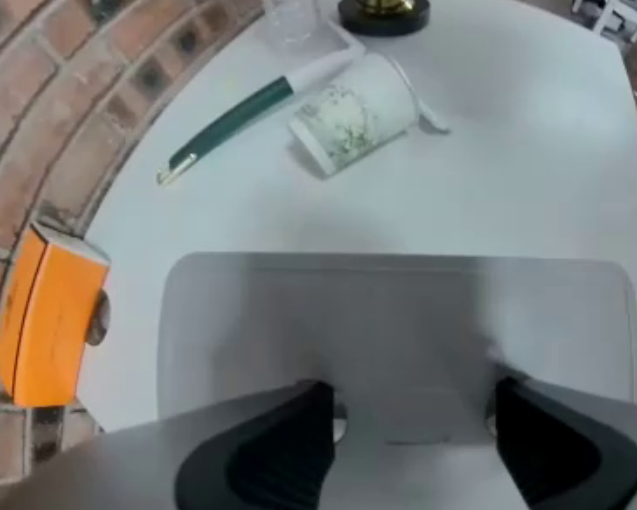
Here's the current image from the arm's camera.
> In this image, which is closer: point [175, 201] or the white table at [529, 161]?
The white table at [529, 161]
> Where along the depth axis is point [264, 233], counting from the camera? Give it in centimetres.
About 20.1 centimetres
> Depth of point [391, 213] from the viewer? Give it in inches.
About 6.9 inches
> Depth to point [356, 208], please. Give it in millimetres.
About 184 millimetres
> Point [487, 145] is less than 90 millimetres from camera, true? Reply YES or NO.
NO
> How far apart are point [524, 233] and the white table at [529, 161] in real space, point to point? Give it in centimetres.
About 6.6 centimetres
